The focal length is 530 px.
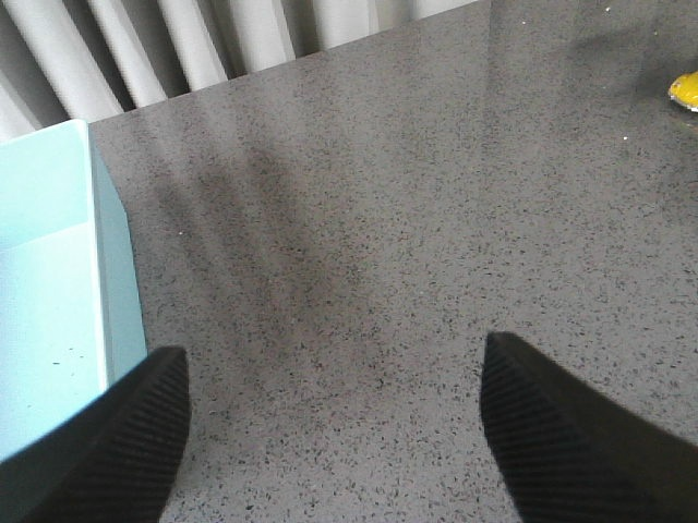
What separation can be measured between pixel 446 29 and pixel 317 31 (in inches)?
6.55

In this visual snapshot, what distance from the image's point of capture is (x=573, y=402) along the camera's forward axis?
82 mm

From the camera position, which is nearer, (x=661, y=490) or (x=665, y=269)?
(x=661, y=490)

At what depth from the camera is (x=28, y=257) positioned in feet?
1.642

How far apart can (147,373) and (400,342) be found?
29.6cm

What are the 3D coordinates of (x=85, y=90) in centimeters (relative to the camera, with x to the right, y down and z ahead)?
(-32.5, -18.0, 66.4)

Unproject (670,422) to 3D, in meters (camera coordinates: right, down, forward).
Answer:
(0.187, 0.108, 0.314)

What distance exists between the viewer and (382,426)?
338 mm

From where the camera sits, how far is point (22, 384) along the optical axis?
1.320 feet

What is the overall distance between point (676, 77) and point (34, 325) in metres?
0.646

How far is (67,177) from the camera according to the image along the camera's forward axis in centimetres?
49.1

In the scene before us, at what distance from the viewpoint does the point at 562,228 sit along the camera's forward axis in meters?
0.430

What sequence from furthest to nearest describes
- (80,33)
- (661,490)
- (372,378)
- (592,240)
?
(80,33) → (592,240) → (372,378) → (661,490)

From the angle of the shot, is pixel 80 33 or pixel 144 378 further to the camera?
pixel 80 33

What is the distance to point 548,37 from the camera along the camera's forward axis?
64.1 centimetres

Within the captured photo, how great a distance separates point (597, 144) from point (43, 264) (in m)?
0.520

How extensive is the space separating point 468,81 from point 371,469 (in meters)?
0.436

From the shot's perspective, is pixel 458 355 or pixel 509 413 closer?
pixel 509 413

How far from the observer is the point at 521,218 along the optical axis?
1.457 feet

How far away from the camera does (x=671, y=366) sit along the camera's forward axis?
1.107ft

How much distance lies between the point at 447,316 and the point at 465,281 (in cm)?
3.5

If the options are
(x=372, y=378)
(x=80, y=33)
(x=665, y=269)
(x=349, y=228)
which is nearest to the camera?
(x=372, y=378)

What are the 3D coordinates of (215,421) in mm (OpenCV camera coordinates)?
(-90, 123, 359)
